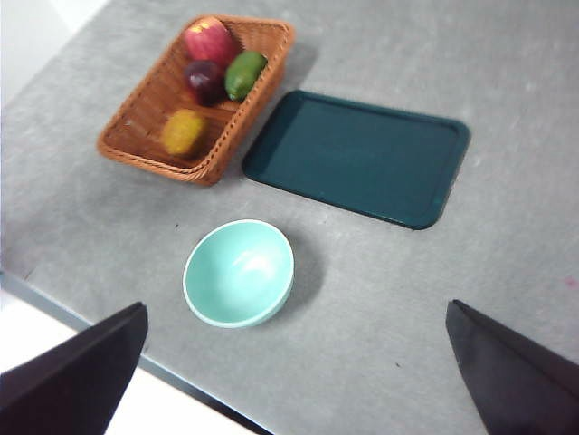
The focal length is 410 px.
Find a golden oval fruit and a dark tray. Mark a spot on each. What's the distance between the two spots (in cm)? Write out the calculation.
Golden oval fruit: pixel (183, 131), depth: about 53.5 cm
Dark tray: pixel (357, 157), depth: about 52.8 cm
Offset in the image plane: about 23.0 cm
Depth offset = 53.5 - 52.8 = 0.7 cm
Straight-line distance = sqrt(offset in the image plane^2 + depth offset^2) = sqrt(23.0^2 + 0.7^2) = 23.0 cm
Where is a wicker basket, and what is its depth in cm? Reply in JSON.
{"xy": [137, 127], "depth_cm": 59.9}
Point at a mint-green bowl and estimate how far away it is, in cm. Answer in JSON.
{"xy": [240, 273], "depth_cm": 48.0}
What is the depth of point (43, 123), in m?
0.701
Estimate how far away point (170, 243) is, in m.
0.524
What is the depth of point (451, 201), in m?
0.471
